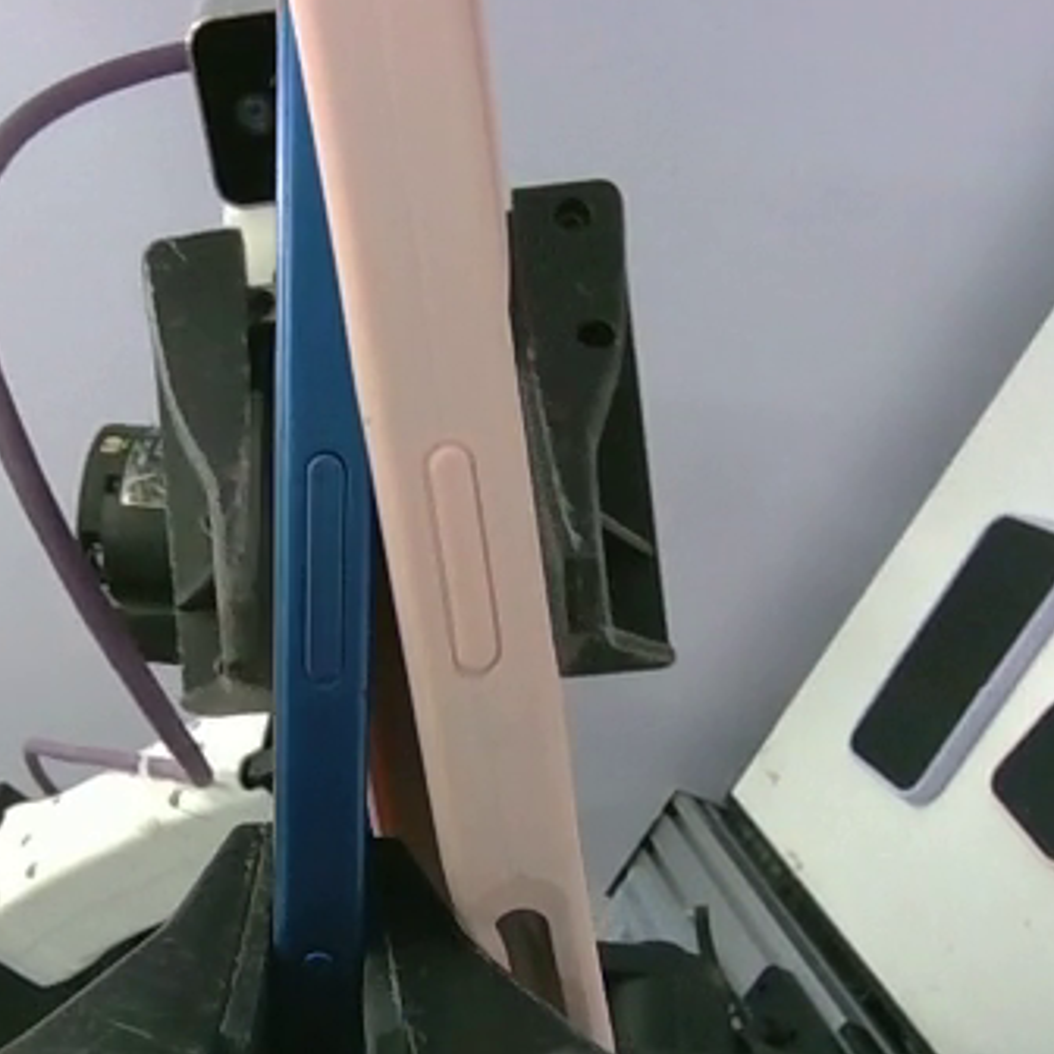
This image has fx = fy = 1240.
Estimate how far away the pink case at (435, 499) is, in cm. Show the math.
Actual span ≈ 1.2 cm
Edge pixels: (377, 508), (532, 485)
Apparent span = sqrt((532 - 377)^2 + (508 - 485)^2) = 157 px
Distance = focal length * actual span / apparent span = 1240 * 1.2 / 157 = 9.5 cm
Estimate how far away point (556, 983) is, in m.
0.108
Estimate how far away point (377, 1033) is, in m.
0.088
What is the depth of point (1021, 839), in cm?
55.3
